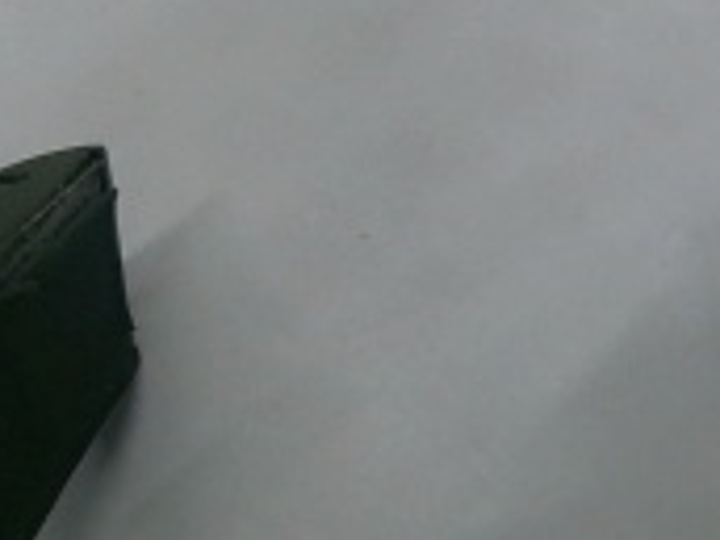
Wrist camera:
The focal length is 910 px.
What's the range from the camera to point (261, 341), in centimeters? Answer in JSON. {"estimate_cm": 10.5}
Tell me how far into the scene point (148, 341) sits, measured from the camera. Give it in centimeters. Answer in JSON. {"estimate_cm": 10.6}
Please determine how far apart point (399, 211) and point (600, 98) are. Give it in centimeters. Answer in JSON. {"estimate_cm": 3.0}
